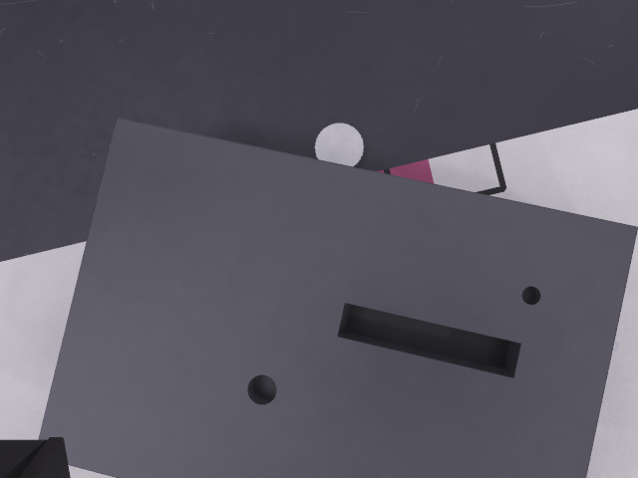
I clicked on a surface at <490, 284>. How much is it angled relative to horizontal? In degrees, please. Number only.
0

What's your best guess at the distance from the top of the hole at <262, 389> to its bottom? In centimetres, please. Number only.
0.8

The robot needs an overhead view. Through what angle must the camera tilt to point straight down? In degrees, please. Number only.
10

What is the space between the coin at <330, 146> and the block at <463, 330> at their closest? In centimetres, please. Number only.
0.4

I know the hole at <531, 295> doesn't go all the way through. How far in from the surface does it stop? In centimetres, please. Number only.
0.8

